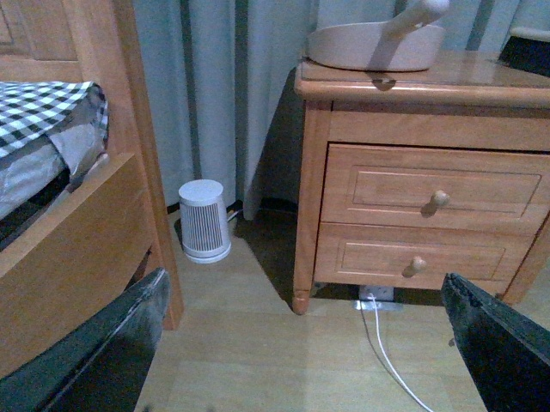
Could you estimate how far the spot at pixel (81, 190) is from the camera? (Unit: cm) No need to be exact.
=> Approx. 39 cm.
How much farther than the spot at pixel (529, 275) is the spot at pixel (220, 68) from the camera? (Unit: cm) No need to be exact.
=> Approx. 17 cm.
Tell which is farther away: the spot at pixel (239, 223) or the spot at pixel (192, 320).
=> The spot at pixel (239, 223).
